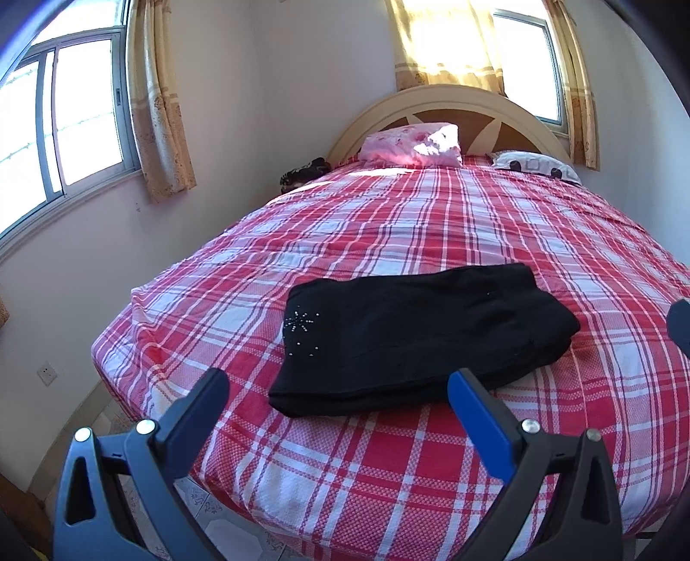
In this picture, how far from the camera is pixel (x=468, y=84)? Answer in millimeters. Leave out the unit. 1165
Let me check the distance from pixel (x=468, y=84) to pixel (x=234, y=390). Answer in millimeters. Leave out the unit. 2000
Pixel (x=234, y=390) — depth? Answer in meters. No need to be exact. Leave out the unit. 0.23
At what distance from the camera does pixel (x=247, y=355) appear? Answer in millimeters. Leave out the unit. 268
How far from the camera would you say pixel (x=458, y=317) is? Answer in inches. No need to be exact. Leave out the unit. 9
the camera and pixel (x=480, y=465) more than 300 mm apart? no
